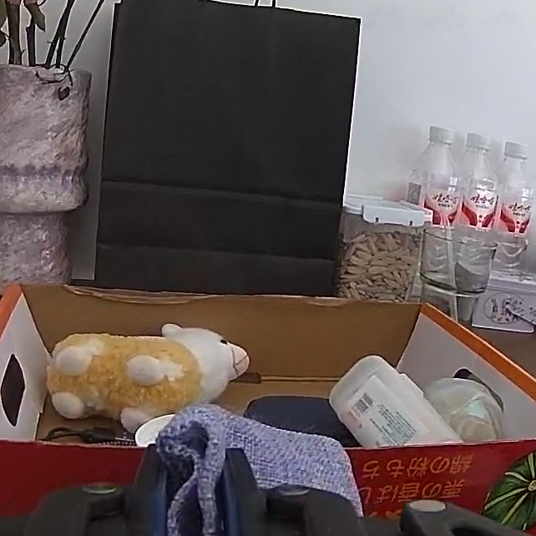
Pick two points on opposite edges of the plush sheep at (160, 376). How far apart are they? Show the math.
Actual span ~ 14.1 cm
Endpoints: (48, 389), (247, 367)
Span in the image = sqrt((247 - 48)**2 + (389 - 367)**2) = 200 px
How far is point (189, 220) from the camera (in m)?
0.640
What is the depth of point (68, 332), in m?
0.465
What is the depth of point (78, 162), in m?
0.631
